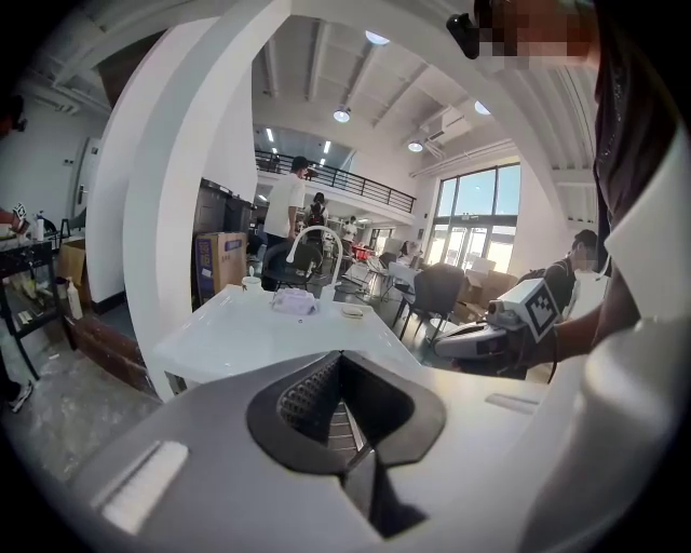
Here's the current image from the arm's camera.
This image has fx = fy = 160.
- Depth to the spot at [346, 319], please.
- approx. 0.69 m
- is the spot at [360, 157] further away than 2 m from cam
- yes
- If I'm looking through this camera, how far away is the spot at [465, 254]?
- approx. 4.70 m
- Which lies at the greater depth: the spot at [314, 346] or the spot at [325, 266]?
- the spot at [325, 266]
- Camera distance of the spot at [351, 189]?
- approx. 6.23 m
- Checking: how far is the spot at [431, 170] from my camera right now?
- approx. 5.59 m
